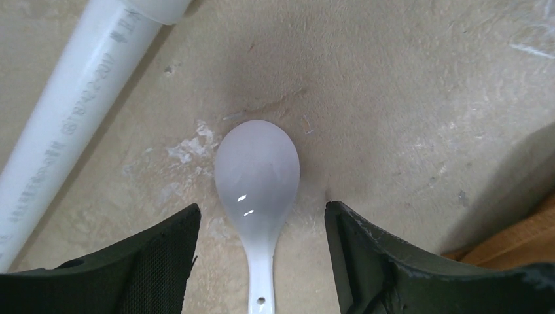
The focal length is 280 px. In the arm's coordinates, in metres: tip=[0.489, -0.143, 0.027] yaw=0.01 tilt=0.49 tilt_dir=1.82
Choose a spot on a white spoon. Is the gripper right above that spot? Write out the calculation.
White spoon: at (257, 170)
Spot straight below the gripper: (266, 207)
Error right in the picture ≈ -0.004 m
Error up in the picture ≈ 0.022 m
Picture right, in the arm's axes = (cos(yaw), sin(yaw)) = (cos(0.01), sin(0.01)) = (1.000, 0.010)
Picture up, in the arm's axes = (-sin(yaw), cos(yaw)) = (-0.010, 1.000)
Move = error right * picture right + error up * picture up = -0.004 * (1.000, 0.010) + 0.022 * (-0.010, 1.000) = (-0.004, 0.022) m
Goal = tip + move = (0.489, -0.143) + (-0.004, 0.022) = (0.485, -0.121) m
Distance to move = sqrt((-0.004)^2 + 0.022^2) = 0.022 m
Lined up (within 0.02 m)? 0.022 >= 0.02, so no
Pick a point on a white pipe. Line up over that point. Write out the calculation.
White pipe: at (114, 33)
Spot straight below the gripper: (266, 207)
Error right in the picture ≈ -0.054 m
Error up in the picture ≈ 0.083 m
Picture right, in the arm's axes = (cos(yaw), sin(yaw)) = (cos(0.01), sin(0.01)) = (1.000, 0.010)
Picture up, in the arm's axes = (-sin(yaw), cos(yaw)) = (-0.010, 1.000)
Move = error right * picture right + error up * picture up = -0.054 * (1.000, 0.010) + 0.083 * (-0.010, 1.000) = (-0.055, 0.082) m
Goal = tip + move = (0.489, -0.143) + (-0.055, 0.082) = (0.434, -0.061) m
Distance to move = sqrt((-0.055)^2 + 0.082^2) = 0.099 m
Already lined up (within 0.02 m)? 0.099 >= 0.02, so no
